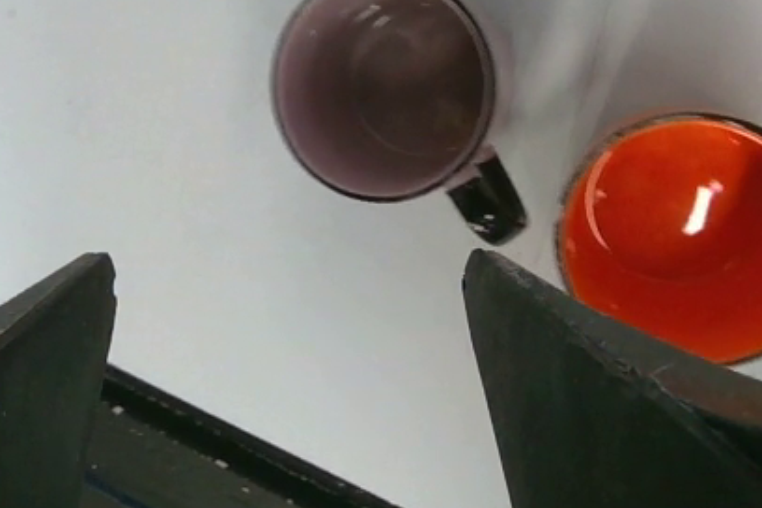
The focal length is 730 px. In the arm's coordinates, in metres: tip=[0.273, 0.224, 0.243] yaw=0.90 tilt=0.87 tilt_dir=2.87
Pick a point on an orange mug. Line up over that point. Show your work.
Orange mug: pixel (699, 234)
Spot straight below the gripper: (451, 189)
Error right in the image ≈ 0.092 m
Error up in the image ≈ -0.024 m
Image right, in the arm's axes = (cos(yaw), sin(yaw)) = (cos(0.90), sin(0.90)) = (0.622, 0.783)
Image up, in the arm's axes = (-sin(yaw), cos(yaw)) = (-0.783, 0.622)
Move = error right × image right + error up × image up = 0.092 × (0.622, 0.783) + (-0.024) × (-0.783, 0.622) = (0.076, 0.057) m
Goal = tip + move = (0.273, 0.224) + (0.076, 0.057) = (0.349, 0.281) m
Distance to move = √(0.076² + 0.057²) = 0.095 m
Already lined up (within 0.02 m)? 0.095 ≥ 0.02, so no
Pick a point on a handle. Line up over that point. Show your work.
Handle: pixel (486, 200)
Spot straight below the gripper: (451, 189)
Error right in the image ≈ 0.013 m
Error up in the image ≈ -0.005 m
Image right, in the arm's axes = (cos(yaw), sin(yaw)) = (cos(0.90), sin(0.90)) = (0.622, 0.783)
Image up, in the arm's axes = (-sin(yaw), cos(yaw)) = (-0.783, 0.622)
Move = error right × image right + error up × image up = 0.013 × (0.622, 0.783) + (-0.005) × (-0.783, 0.622) = (0.012, 0.007) m
Goal = tip + move = (0.273, 0.224) + (0.012, 0.007) = (0.285, 0.231) m
Distance to move = √(0.012² + 0.007²) = 0.014 m
Already lined up (within 0.02 m)? 0.014 < 0.02, so yes
